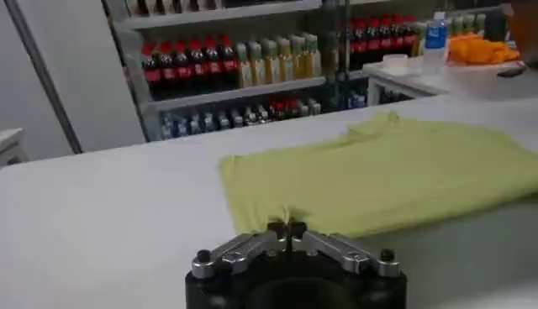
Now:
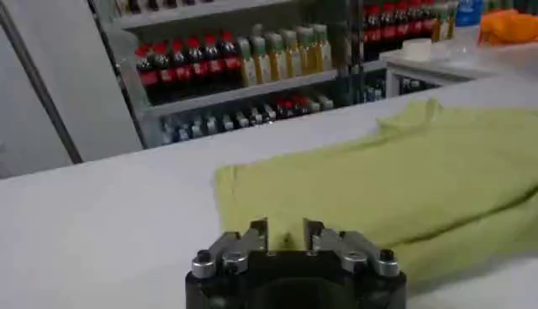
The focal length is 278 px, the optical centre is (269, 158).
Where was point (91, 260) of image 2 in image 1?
[131, 217]
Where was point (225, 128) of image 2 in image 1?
[221, 125]
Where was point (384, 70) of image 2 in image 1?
[367, 79]
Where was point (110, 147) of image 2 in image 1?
[109, 137]
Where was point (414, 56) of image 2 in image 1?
[391, 69]
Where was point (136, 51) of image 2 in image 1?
[142, 50]
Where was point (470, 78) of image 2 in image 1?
[433, 94]
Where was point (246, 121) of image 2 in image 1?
[241, 119]
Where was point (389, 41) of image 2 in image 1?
[373, 53]
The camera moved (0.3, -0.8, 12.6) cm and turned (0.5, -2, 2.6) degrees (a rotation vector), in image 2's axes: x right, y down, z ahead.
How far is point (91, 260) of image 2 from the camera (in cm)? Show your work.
Same point in image 1: (131, 217)
Lens distortion: small
With the camera's turn undone = (131, 217) rotated by (-0.5, 2, -2.6) degrees = (145, 224)
Shift in x = 145 − 91 = 54 px
Pixels from centre = 145 − 269 = -124 px
Depth = (focal length × move right − pixels from centre × move ahead) ÷ shift = (278 × 0.3 − (-124) × 12.6) ÷ 54 = (83.4 − (-1562.4)) ÷ 54 = 1645.8 ÷ 54 = 30.5 cm
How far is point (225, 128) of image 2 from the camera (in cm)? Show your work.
Same point in image 1: (221, 125)
Lens distortion: small
With the camera's turn undone = (221, 125) rotated by (-0.5, 2, -2.6) degrees = (230, 130)
Shift in x = 230 − 225 = 5 px, too small to triangulate
Depth ≈ 131.9 cm
